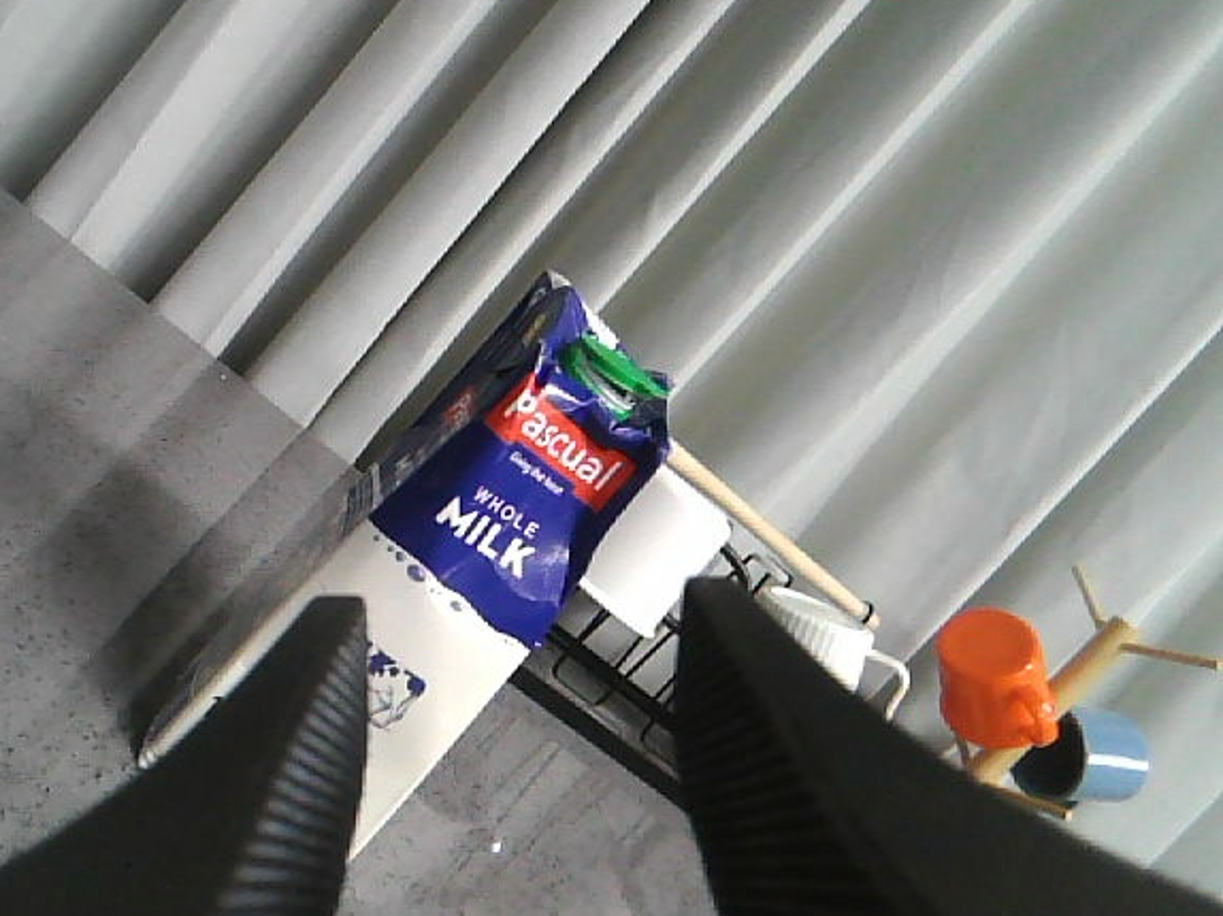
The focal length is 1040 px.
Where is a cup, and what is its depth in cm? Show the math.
Location: (1098, 759)
Edges: (1081, 708), (1081, 799)
Size in pixels = 799 - 708 = 91 px
Actual size ~ 6.5 cm
Distance from the camera = focal length * actual size / size in pixels = 1040 * 6.5 / 91 = 74.3 cm
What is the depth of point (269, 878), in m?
0.078
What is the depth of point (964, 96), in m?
0.819
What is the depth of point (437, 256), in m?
0.772
